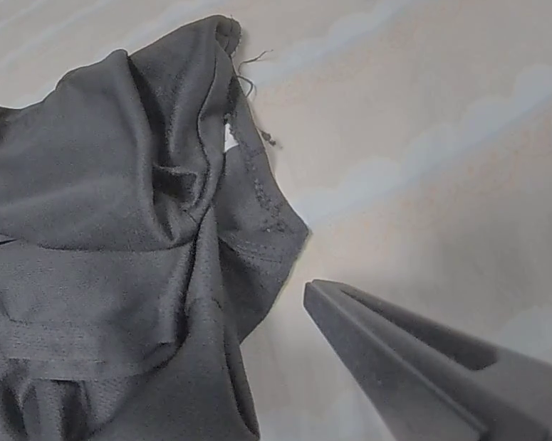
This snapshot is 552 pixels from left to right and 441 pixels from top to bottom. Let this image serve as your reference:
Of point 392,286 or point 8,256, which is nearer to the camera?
point 392,286

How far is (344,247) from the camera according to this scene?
6.01 inches

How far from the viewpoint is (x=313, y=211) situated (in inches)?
6.29

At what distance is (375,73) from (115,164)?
0.424ft

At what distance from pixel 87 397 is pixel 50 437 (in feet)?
0.072

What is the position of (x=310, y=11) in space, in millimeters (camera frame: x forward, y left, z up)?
(192, -26, 112)

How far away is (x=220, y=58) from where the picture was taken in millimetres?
169

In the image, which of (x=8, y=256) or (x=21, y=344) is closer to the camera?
(x=21, y=344)

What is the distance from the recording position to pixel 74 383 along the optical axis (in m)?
0.135

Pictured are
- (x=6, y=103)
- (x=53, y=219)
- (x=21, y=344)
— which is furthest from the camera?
(x=6, y=103)

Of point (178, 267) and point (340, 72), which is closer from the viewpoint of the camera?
point (178, 267)

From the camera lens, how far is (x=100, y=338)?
136 millimetres

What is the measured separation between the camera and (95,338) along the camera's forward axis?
0.136 meters

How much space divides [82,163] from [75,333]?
8.3 cm

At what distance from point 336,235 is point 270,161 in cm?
4.4

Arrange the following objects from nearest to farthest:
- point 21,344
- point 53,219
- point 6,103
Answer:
point 21,344 < point 53,219 < point 6,103

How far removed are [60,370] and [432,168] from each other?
0.540ft

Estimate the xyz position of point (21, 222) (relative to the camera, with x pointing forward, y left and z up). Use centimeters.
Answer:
(16.2, 12.7, -0.8)

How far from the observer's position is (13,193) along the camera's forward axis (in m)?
0.175

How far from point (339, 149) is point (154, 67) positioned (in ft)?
0.326

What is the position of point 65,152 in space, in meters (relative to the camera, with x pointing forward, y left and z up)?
(0.172, 0.109, 0.032)

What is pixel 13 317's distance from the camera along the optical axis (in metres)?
0.145

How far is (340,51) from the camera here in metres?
0.181
